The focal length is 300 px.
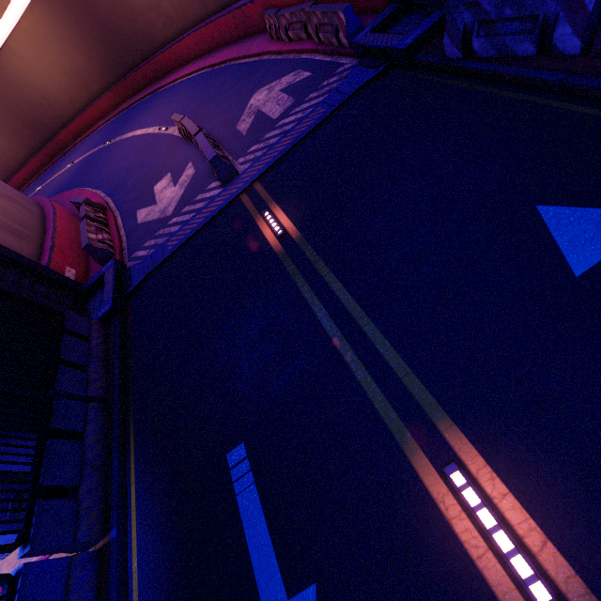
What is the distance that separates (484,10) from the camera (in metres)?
5.32

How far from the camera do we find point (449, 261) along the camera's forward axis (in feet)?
14.3

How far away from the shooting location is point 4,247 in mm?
8391

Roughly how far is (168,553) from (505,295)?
5.90 meters

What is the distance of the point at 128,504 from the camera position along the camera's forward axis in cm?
520

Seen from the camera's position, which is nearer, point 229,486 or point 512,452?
point 512,452

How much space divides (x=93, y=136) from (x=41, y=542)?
33.9 metres

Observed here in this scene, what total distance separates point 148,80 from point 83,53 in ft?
20.7

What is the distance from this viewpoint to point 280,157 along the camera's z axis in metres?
8.21

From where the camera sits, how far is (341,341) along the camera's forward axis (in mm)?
4629

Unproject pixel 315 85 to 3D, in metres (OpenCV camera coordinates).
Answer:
(0.48, -6.69, 9.37)

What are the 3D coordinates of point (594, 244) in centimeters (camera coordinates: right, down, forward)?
(347, -66, 355)

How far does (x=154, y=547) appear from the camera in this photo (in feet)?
14.9

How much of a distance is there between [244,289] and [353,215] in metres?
2.69

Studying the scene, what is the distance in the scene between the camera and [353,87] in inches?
314

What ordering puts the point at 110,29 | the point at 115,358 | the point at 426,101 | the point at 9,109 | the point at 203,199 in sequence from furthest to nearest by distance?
the point at 9,109 > the point at 110,29 > the point at 203,199 > the point at 115,358 > the point at 426,101

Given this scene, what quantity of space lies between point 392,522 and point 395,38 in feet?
32.1

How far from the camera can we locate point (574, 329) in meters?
3.27

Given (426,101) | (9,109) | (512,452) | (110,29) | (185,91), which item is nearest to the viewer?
(512,452)

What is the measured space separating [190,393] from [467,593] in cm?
478

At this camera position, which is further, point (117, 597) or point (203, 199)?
point (203, 199)

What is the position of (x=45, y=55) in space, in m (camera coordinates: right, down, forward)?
(-21.90, -21.01, 25.81)

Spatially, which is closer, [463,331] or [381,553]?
[381,553]
